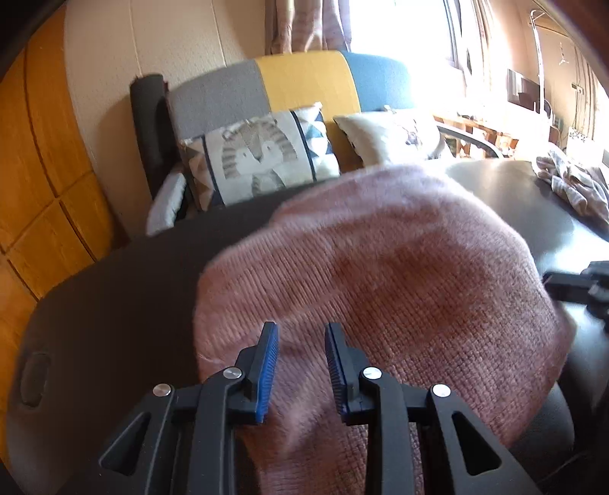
Depth estimate for the surface at (241, 407), please. I need it in metres. Round it. Number only. 0.07
If I'm looking through this camera, how far away is the surface at (445, 361) in metres? Round it. Number only. 0.09
What's the camera's distance to the surface at (345, 152) in metres? Round it. Number only. 0.84
What is the depth value of the surface at (220, 313) in metres? Round it. Number only. 0.15
Figure out whether the surface at (225, 350) or the surface at (126, 136) is nearer the camera. surface at (225, 350)
How far back from the lens is the surface at (147, 299) in metres? Round it. Number only. 0.26
Could you tell me how far apart the surface at (445, 361) and the surface at (126, 136) really are in metres? Round it. Number only. 1.31
